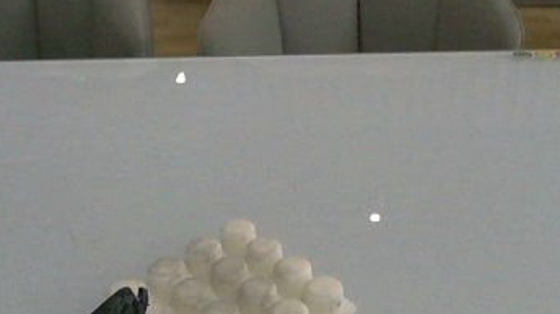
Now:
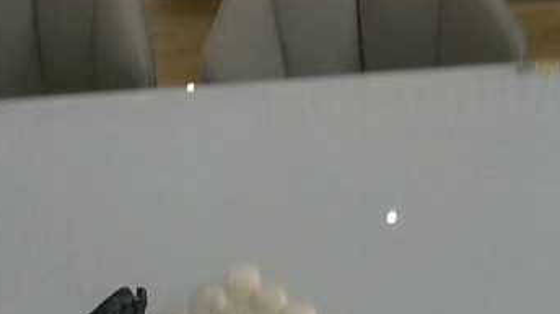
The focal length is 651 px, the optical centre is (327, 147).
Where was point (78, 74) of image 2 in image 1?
[75, 41]
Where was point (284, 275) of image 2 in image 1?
[279, 232]
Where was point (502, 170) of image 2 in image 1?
[498, 145]
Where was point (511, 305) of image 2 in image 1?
[505, 268]
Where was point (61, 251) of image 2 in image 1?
[54, 202]
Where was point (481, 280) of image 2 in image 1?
[475, 244]
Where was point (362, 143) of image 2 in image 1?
[359, 116]
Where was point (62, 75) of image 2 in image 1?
[58, 42]
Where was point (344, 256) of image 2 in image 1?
[340, 217]
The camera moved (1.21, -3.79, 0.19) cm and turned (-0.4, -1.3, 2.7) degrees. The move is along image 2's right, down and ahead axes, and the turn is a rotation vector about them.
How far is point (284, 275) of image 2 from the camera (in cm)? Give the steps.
In image 1: (279, 232)
Lens distortion: small
With the camera's turn undone = (279, 232) rotated by (0.4, 1.3, -2.7) degrees = (298, 229)
Shift in y = 229 − 275 = -46 px
Pixels from centre = 229 − 147 = 82 px
Depth = (focal length × move down − pixels from centre × move ahead) ÷ shift = (651 × (-3.79) − 82 × 0.19) ÷ (-46) = (-2467.29 − 15.58) ÷ (-46) = -2482.87 ÷ (-46) = 54.0 cm
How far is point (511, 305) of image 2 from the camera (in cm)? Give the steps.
In image 1: (505, 268)
Lens distortion: small
With the camera's turn undone = (505, 268) rotated by (0.4, 1.3, -2.7) degrees = (526, 255)
Shift in y = 255 − 305 = -50 px
Pixels from centre = 255 − 147 = 108 px
Depth = (focal length × move down − pixels from centre × move ahead) ÷ shift = (651 × (-3.79) − 108 × 0.19) ÷ (-50) = (-2467.29 − 20.52) ÷ (-50) = -2487.81 ÷ (-50) = 49.8 cm
